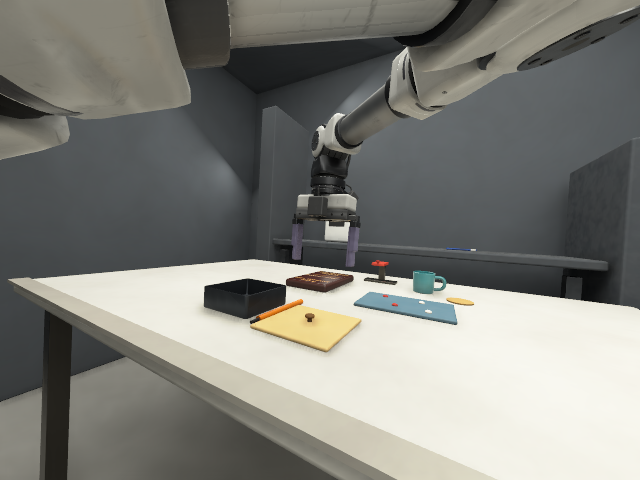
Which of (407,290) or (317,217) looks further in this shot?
(407,290)

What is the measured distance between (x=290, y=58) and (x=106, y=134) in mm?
1485

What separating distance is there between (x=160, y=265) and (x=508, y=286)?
2.427m

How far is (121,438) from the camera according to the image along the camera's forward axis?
3.282ft

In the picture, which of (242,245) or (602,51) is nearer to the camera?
(602,51)

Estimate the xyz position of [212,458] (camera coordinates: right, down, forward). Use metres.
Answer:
(-0.424, 0.863, 0.934)

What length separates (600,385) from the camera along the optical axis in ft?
1.046

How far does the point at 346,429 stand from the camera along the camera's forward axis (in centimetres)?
21.9

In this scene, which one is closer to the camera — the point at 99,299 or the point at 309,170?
the point at 99,299

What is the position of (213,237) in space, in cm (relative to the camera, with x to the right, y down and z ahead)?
(-97.7, -2.3, 217.1)

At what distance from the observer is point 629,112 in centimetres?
128.2

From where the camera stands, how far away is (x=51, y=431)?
72.8cm

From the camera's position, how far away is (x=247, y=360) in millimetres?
334

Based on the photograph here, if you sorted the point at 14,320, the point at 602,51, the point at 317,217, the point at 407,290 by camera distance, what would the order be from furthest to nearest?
the point at 602,51 > the point at 14,320 > the point at 407,290 > the point at 317,217

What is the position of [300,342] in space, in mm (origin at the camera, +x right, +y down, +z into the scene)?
(-32, 168, 388)

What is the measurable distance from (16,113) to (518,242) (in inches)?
77.28

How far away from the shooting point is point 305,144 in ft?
6.621

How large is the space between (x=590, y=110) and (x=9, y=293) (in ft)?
10.635

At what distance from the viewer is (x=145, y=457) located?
3.031ft

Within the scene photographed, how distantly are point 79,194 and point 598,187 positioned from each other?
2.636m

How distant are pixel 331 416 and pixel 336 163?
0.387 meters

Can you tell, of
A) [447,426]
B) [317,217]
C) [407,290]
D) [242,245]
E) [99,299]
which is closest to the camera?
[447,426]

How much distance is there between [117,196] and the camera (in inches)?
60.05
